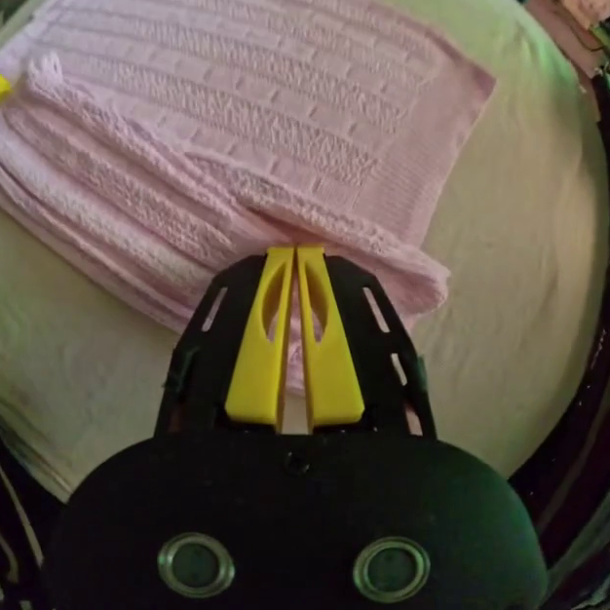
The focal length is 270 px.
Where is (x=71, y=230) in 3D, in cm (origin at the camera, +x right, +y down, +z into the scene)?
(-15.7, -4.3, 13.8)

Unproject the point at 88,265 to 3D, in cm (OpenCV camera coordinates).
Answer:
(-14.8, -2.1, 15.0)

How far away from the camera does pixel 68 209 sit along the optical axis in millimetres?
133

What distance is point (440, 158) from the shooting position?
181 millimetres

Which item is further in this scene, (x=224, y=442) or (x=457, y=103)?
(x=457, y=103)

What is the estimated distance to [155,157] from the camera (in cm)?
13.5

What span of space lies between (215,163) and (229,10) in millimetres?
188

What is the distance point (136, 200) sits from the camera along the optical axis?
14.2cm

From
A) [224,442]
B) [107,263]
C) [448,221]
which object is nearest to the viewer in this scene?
[224,442]

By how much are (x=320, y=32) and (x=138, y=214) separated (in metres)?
0.220

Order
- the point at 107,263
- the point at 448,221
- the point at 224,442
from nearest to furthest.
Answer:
the point at 224,442 → the point at 107,263 → the point at 448,221

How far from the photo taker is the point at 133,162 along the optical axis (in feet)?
0.450

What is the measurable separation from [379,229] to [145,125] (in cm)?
17.1

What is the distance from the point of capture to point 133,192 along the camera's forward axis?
0.140m

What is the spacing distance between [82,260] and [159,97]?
0.137 m

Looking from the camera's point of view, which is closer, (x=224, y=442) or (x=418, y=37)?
(x=224, y=442)

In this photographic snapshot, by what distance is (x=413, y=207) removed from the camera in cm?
18.0

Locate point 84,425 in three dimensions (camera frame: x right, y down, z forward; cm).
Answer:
(-17.3, 10.6, 16.9)

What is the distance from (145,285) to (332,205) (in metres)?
0.132

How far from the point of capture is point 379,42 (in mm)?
168

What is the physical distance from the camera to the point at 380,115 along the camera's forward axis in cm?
17.1

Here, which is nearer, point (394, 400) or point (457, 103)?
point (394, 400)

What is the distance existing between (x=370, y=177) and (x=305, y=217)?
0.065m
